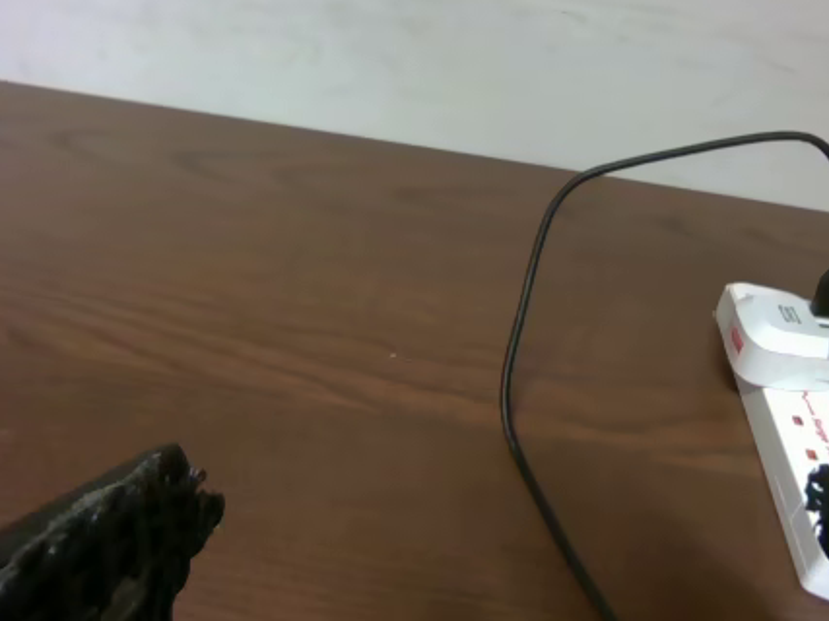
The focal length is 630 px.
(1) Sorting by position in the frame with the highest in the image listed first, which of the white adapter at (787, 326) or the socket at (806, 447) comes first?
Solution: the white adapter
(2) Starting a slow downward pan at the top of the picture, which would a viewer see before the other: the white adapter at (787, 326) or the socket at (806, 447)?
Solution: the white adapter
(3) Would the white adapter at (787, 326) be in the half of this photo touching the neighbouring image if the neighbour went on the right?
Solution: yes
